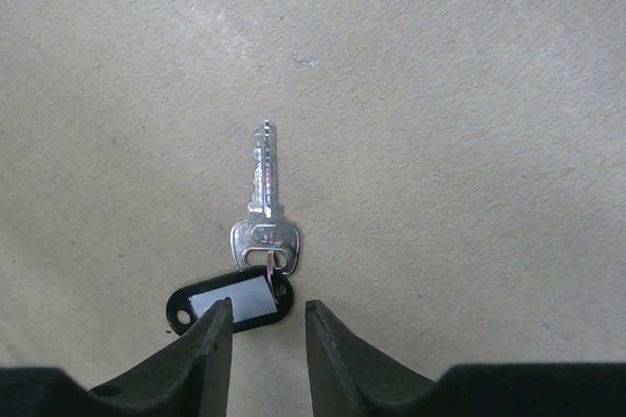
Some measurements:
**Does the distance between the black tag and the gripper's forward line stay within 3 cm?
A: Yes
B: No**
A: Yes

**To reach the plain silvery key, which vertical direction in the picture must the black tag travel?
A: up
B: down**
A: up

